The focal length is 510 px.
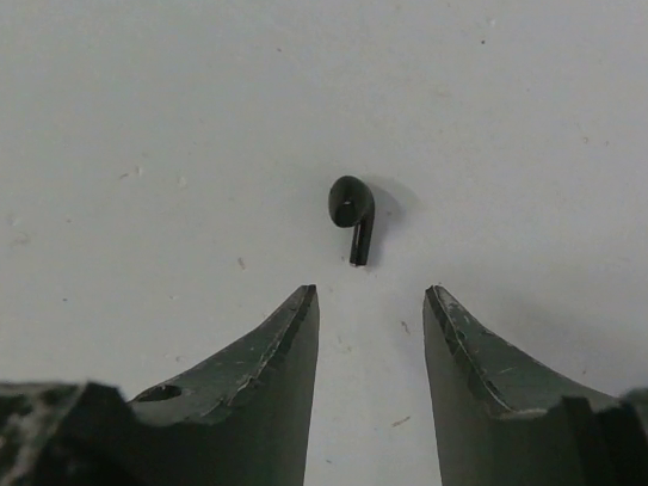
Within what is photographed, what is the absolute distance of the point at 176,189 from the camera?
173mm

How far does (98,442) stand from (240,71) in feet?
0.484

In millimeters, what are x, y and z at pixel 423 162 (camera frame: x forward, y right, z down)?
(176, 35, -28)

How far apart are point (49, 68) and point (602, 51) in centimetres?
18.3

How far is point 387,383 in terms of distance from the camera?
19.0 cm

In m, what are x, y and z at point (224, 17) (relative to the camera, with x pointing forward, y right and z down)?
(0.164, -0.031, -0.071)

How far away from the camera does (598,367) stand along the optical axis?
0.635 ft

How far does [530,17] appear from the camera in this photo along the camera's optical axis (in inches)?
6.62

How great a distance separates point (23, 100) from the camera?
0.545 feet

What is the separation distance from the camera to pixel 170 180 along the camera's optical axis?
0.173 m

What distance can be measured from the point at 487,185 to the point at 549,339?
66mm

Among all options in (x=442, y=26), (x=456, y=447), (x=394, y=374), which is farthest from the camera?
(x=394, y=374)

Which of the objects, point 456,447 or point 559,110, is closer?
point 456,447

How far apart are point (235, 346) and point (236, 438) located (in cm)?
4.1

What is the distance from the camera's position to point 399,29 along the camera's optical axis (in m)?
0.167

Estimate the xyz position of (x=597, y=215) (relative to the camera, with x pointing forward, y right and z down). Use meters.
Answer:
(0.182, 0.102, -0.010)

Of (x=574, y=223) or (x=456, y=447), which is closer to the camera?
(x=456, y=447)

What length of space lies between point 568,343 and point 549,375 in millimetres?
126

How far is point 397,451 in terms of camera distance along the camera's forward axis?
19.5 cm

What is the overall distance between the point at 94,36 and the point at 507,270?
158 mm

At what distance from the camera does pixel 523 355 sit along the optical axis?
91mm

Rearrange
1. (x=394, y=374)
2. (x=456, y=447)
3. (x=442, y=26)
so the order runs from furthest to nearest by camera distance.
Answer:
(x=394, y=374) > (x=442, y=26) > (x=456, y=447)
